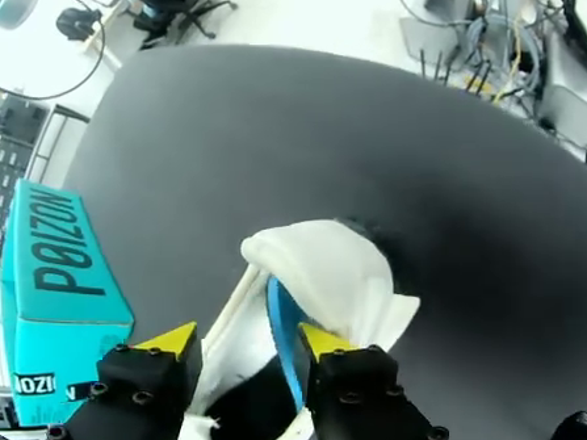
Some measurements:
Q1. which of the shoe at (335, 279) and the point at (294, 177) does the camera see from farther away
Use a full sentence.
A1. As for the shoe at (335, 279) and the point at (294, 177), the farther away is the point at (294, 177).

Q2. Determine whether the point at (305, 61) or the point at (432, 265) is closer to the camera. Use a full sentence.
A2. Comparing the point at (305, 61) with the point at (432, 265), the nearer to the camera is the point at (432, 265).

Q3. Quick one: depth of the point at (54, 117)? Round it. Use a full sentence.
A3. Along the camera's viewing axis, the point at (54, 117) is 183 cm out.

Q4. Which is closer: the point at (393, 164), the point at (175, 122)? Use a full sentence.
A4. The nearer to the camera, of the point at (393, 164) and the point at (175, 122), is the point at (393, 164).

